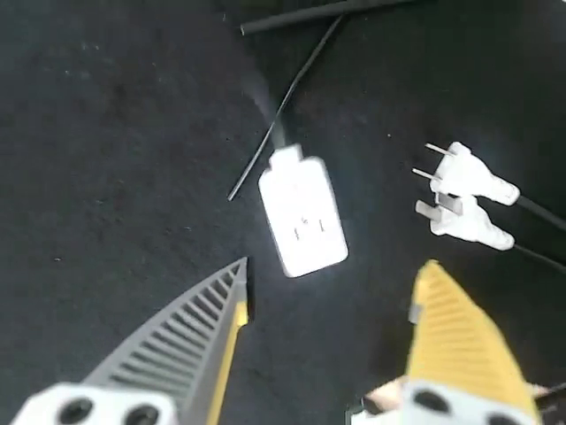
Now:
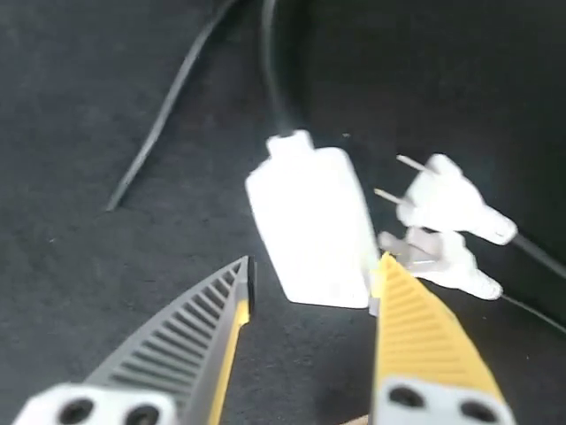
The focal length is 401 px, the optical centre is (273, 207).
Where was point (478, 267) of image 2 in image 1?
[492, 223]
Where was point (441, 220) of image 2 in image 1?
[461, 188]
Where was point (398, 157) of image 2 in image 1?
[427, 145]
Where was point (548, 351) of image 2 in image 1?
[562, 291]
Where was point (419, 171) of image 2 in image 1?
[444, 154]
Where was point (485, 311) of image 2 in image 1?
[505, 260]
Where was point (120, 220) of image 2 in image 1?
[236, 207]
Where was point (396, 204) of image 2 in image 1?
[430, 179]
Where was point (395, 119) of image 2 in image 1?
[422, 121]
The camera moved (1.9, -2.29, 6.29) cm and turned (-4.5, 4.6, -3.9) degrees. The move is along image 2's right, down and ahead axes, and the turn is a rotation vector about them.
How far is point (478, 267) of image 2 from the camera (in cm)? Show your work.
In image 1: (492, 223)
Lens distortion: small
Without the rotation = (492, 223) rotated by (4.5, -4.6, 3.9) degrees = (451, 205)
Shift in y = 205 - 267 = -62 px
Pixels from centre = 205 - 207 = -2 px
Depth = (focal length * move down - pixels from centre * move ahead) / shift = (401 * (-2.29) - (-2) * 6.29) / (-62) = (-918.29 - (-12.58)) / (-62) = -905.71 / (-62) = 14.6 cm
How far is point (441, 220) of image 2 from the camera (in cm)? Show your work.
In image 1: (461, 188)
Lens distortion: small
Without the rotation = (461, 188) rotated by (4.5, -4.6, 3.9) degrees = (426, 169)
Shift in y = 169 - 220 = -51 px
Pixels from centre = 169 - 207 = -38 px
Depth = (focal length * move down - pixels from centre * move ahead) / shift = (401 * (-2.29) - (-38) * 6.29) / (-51) = (-918.29 - (-239.02)) / (-51) = -679.27 / (-51) = 13.3 cm
